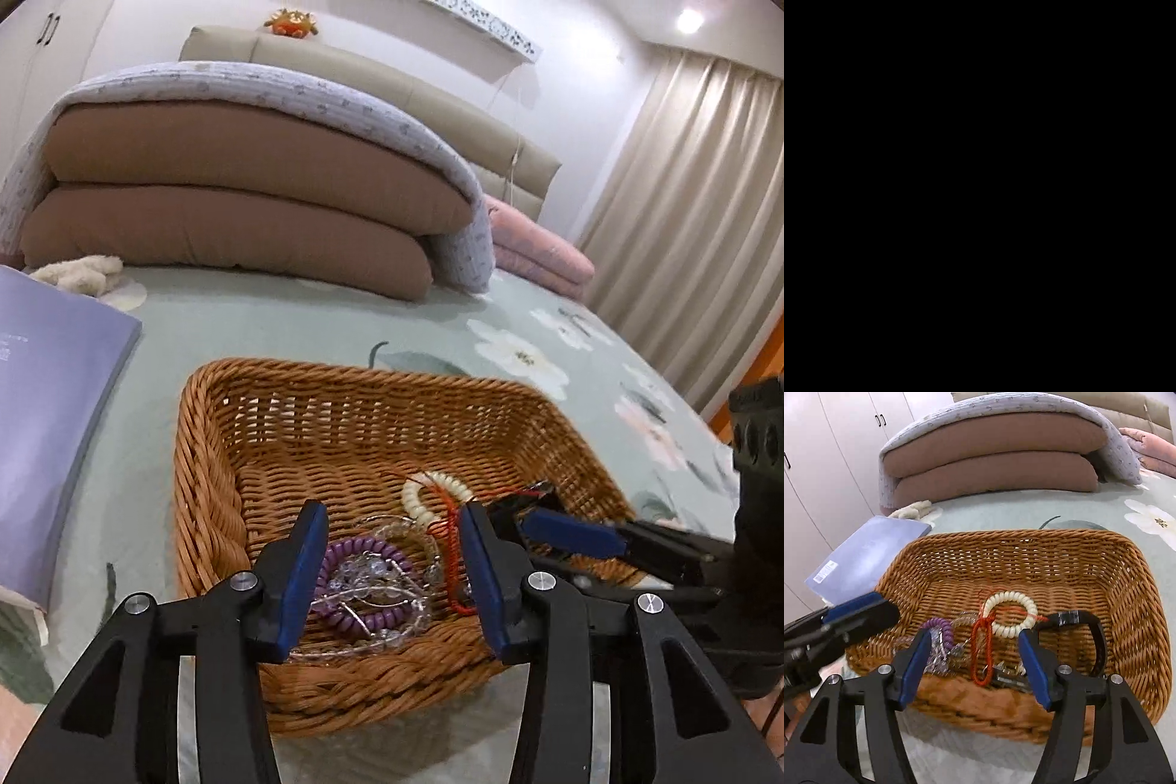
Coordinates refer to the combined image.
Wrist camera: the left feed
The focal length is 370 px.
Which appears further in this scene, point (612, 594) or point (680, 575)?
point (680, 575)

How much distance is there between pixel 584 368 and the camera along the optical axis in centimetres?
69.8

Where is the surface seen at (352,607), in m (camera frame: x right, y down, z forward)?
(-0.019, 0.101, 0.154)

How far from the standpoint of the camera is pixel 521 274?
4.168 feet

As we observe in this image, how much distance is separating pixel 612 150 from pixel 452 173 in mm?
2217

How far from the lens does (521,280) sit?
3.977 ft

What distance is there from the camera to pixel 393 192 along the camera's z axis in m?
0.480

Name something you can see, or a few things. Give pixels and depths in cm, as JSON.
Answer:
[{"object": "basket", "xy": [211, 482], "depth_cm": 14.5}]

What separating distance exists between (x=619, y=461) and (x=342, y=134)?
57.5cm

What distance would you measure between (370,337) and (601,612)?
392 mm

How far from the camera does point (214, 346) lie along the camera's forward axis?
31.2cm

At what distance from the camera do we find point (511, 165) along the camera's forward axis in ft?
5.119

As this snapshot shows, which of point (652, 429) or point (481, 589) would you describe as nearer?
point (481, 589)

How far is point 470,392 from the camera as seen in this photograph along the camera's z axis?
0.936ft

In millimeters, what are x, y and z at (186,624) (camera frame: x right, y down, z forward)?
(-46, 51, 62)

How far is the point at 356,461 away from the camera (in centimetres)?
25.1

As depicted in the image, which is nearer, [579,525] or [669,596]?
[669,596]

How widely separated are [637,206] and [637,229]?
15.4 cm
